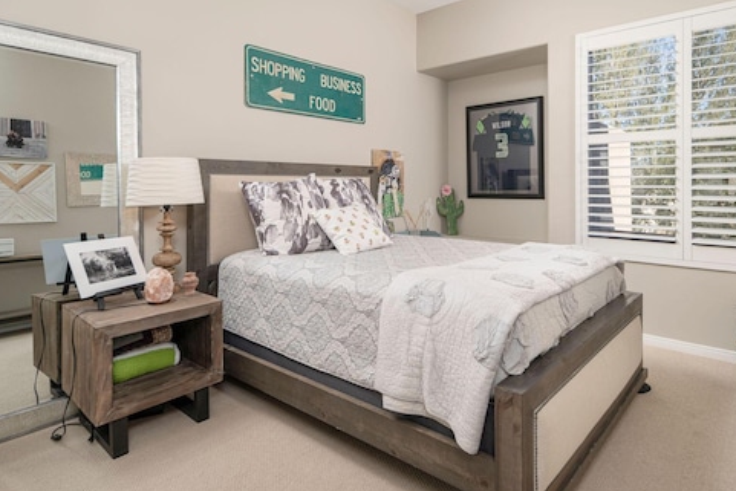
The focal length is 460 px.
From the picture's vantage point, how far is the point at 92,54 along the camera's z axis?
2.48m

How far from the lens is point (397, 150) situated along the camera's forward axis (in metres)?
4.41

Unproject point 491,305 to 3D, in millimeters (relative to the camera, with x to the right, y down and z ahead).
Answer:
(414, 196, 1489)

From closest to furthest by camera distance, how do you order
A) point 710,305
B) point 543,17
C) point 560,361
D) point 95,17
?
point 560,361, point 95,17, point 710,305, point 543,17

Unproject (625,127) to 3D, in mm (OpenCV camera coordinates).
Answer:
(1931, -884, 3248)

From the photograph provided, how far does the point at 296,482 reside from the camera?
187 centimetres

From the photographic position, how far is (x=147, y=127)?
2737 millimetres

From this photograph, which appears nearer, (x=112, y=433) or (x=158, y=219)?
(x=112, y=433)

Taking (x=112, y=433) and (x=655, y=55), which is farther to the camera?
(x=655, y=55)

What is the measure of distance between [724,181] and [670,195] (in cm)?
33

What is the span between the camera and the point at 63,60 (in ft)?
7.86

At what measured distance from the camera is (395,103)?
4.38m

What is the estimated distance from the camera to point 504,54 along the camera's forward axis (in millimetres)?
3930

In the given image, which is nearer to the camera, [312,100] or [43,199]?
[43,199]

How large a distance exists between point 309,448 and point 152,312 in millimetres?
938

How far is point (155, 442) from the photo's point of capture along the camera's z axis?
2205mm

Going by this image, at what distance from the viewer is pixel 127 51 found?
261cm

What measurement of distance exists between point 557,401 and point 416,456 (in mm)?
550

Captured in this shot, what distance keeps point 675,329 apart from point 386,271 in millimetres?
2396

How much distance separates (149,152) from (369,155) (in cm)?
193

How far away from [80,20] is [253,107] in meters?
1.09

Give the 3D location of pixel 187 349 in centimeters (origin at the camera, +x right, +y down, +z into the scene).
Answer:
(-97, 56, 259)

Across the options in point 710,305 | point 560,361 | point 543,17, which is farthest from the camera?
point 543,17
